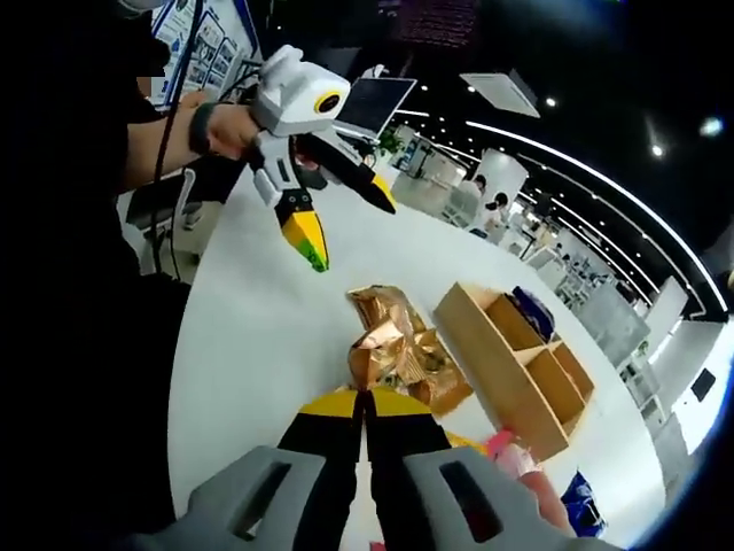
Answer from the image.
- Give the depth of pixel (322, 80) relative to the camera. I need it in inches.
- 5.3 in
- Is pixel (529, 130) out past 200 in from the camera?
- no
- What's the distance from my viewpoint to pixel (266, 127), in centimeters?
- 16.3 cm
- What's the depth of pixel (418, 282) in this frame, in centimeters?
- 31.0 cm
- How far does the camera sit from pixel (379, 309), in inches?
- 8.0 in
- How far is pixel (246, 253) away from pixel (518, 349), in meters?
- 0.331 m
